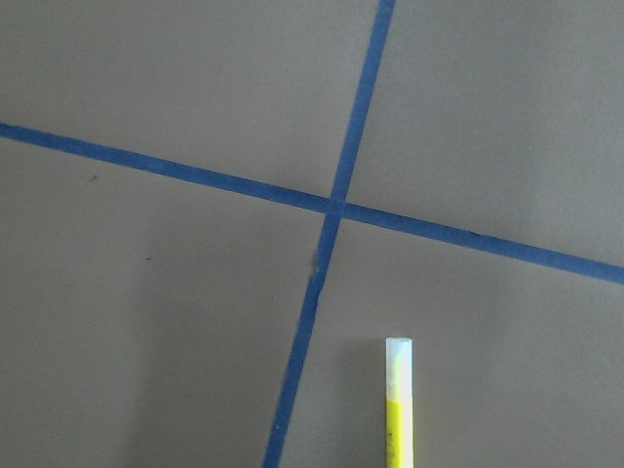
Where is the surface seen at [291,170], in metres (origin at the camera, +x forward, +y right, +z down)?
(0.291, -0.014, -0.040)

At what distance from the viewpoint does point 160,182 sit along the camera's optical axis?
29.5 centimetres

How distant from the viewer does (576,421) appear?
279 millimetres

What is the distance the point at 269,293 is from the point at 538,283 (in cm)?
17.0

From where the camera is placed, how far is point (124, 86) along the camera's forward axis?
29.8 centimetres

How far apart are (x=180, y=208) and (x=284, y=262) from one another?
0.076 metres

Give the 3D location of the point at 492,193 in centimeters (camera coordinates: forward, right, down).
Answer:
(28.5, 11.3, -2.5)

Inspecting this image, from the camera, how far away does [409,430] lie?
27.7cm

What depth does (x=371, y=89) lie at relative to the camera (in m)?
0.290

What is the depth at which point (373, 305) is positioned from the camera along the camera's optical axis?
0.940 ft

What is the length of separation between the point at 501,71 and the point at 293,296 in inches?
7.68

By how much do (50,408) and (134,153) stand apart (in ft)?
0.577

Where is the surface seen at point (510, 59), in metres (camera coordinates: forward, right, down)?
(0.286, 0.125, -0.110)

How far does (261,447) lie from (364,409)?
70mm

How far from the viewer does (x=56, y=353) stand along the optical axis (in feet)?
0.969

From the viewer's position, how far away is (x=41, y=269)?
29.7cm

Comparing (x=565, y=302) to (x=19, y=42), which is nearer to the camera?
(x=565, y=302)

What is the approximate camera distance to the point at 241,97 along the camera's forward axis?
294 millimetres

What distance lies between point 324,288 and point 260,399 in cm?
8.2
